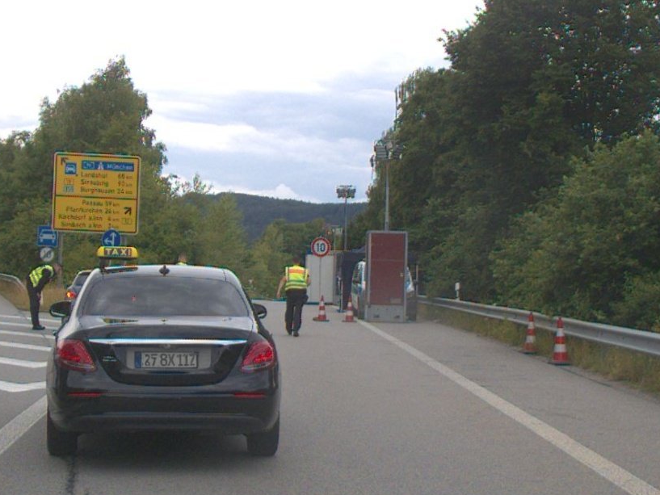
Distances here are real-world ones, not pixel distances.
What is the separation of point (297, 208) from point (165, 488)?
32.0 meters

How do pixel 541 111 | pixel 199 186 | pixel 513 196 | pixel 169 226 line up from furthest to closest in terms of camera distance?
pixel 199 186
pixel 169 226
pixel 513 196
pixel 541 111

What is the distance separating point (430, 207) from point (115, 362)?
1896 inches

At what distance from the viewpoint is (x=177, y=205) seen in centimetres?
6243

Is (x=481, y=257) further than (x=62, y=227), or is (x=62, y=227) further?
(x=62, y=227)

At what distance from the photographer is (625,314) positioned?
72.4ft

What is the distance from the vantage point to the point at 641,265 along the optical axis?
2302 centimetres

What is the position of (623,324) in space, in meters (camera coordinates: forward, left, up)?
(22.60, -4.99, -1.25)

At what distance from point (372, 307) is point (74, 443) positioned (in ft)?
100

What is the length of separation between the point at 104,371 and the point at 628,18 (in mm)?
32984

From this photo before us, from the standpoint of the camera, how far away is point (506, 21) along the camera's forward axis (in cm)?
4042

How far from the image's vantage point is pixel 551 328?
24.7m

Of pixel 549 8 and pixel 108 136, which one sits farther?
pixel 108 136

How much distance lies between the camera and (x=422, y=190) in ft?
197

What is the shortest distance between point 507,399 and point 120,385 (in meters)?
7.32

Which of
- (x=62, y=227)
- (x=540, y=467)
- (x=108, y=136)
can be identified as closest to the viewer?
(x=540, y=467)

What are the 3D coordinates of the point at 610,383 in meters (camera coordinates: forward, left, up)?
(18.16, -3.83, -1.78)

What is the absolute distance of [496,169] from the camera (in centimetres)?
4239

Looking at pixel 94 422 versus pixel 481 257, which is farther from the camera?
pixel 481 257

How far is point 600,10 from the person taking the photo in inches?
1568

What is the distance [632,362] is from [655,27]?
28.5m

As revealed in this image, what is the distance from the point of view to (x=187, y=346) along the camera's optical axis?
940 centimetres

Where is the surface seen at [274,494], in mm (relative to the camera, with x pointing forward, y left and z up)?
(8749, 376, -1585)
